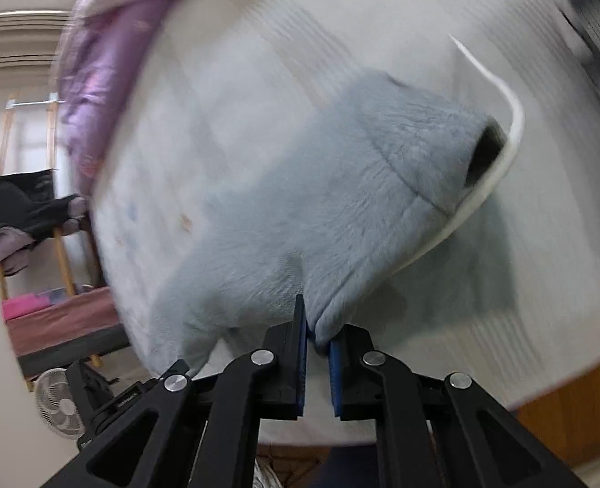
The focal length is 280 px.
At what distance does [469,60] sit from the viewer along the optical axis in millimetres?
168

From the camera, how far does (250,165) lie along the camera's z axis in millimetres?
332

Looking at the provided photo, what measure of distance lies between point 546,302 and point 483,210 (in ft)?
0.343

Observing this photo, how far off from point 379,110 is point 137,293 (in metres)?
0.715

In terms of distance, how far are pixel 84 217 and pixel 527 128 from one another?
195.9cm

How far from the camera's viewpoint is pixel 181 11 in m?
0.382

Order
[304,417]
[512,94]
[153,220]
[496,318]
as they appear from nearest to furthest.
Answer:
1. [512,94]
2. [496,318]
3. [304,417]
4. [153,220]

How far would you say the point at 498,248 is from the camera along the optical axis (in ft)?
0.625

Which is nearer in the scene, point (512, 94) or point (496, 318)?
point (512, 94)

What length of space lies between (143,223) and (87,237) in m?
1.328

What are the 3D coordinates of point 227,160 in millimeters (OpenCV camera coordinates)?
(-98, -111, 356)

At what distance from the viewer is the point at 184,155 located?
0.417m

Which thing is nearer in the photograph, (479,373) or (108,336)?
(479,373)

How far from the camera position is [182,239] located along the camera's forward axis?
1.498ft

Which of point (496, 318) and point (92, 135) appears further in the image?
point (92, 135)

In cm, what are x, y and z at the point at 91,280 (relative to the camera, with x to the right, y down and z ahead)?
(-133.6, 24.3, 142.1)

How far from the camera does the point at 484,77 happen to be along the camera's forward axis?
166 mm

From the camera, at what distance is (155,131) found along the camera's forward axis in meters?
0.469

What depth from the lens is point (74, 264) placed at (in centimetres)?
136.5

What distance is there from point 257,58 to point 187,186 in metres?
0.227

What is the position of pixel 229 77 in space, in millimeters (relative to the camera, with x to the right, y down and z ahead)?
(-100, -228, 330)

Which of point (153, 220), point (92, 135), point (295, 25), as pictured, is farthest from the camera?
point (92, 135)

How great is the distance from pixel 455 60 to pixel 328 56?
0.130 m
